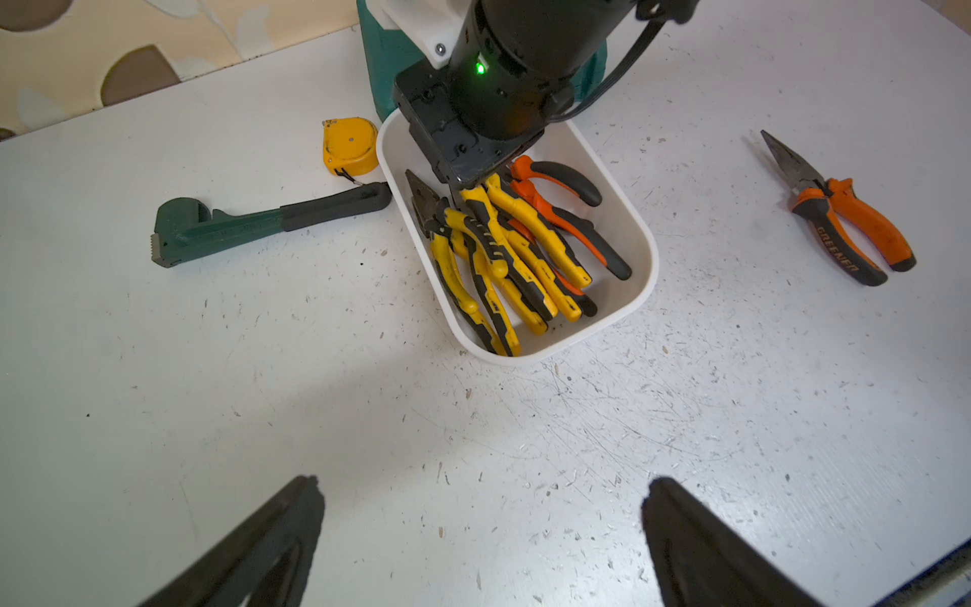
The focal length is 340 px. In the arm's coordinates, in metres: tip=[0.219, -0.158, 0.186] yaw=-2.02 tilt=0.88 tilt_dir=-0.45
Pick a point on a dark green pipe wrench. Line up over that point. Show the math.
Dark green pipe wrench: pixel (264, 221)
Going straight down, the gripper lands at: (487, 470)
Gap right in the picture ≈ -0.214 m
Gap up in the picture ≈ 0.207 m
Picture right, in the arm's axes = (cos(yaw), sin(yaw)) = (cos(-2.02), sin(-2.02)) = (-0.434, -0.901)
Picture up, in the arm's axes = (-sin(yaw), cos(yaw)) = (0.901, -0.434)
Move = gap right × picture right + gap up × picture up = -0.214 × (-0.434, -0.901) + 0.207 × (0.901, -0.434) = (0.279, 0.103) m
New position = tip + move = (0.219, -0.158) + (0.279, 0.103) = (0.498, -0.055) m
Distance to move = √(0.279² + 0.103²) = 0.297 m
Already lined up (within 0.02 m)? 0.297 ≥ 0.02, so no
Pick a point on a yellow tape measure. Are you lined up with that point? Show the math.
Yellow tape measure: pixel (350, 147)
Going straight down, the gripper lands at: (487, 470)
Gap right in the picture ≈ -0.138 m
Gap up in the picture ≈ 0.283 m
Picture right, in the arm's axes = (cos(yaw), sin(yaw)) = (cos(-2.02), sin(-2.02)) = (-0.434, -0.901)
Picture up, in the arm's axes = (-sin(yaw), cos(yaw)) = (0.901, -0.434)
Move = gap right × picture right + gap up × picture up = -0.138 × (-0.434, -0.901) + 0.283 × (0.901, -0.434) = (0.315, 0.002) m
New position = tip + move = (0.219, -0.158) + (0.315, 0.002) = (0.534, -0.156) m
Distance to move = √(0.315² + 0.002²) = 0.315 m
Lined up (within 0.02 m)? 0.315 ≥ 0.02, so no
